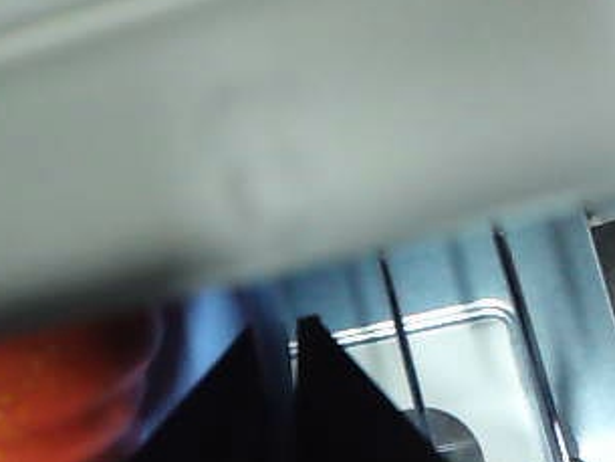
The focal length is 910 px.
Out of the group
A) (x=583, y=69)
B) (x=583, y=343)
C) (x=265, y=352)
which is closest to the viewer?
(x=583, y=69)

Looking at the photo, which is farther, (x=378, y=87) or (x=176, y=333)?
(x=176, y=333)

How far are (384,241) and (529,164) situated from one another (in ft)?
0.048

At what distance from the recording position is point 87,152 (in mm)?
81

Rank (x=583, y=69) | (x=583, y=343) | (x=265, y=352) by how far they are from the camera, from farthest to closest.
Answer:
(x=583, y=343), (x=265, y=352), (x=583, y=69)

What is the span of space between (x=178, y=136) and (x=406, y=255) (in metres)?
0.117

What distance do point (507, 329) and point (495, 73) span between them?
0.382 ft

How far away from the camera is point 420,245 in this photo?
194 mm

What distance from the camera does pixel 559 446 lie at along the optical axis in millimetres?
186

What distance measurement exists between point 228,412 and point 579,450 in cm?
11.0

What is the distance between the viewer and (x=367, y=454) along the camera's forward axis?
89 millimetres

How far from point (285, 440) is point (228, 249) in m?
0.034

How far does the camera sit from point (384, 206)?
8.3cm

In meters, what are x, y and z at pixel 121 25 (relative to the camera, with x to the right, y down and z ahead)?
(-0.018, -0.020, 0.085)

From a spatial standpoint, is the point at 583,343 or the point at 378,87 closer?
the point at 378,87

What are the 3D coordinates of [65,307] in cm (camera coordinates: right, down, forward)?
(-2.3, 0.7, 8.9)

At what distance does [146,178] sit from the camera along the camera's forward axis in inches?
3.21

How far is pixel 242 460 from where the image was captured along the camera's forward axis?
9.4 cm

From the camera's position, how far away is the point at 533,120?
0.260 ft

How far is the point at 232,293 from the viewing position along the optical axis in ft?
0.417

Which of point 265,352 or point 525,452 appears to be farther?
point 525,452

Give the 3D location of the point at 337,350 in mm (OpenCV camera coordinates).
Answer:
(4, 14, 113)
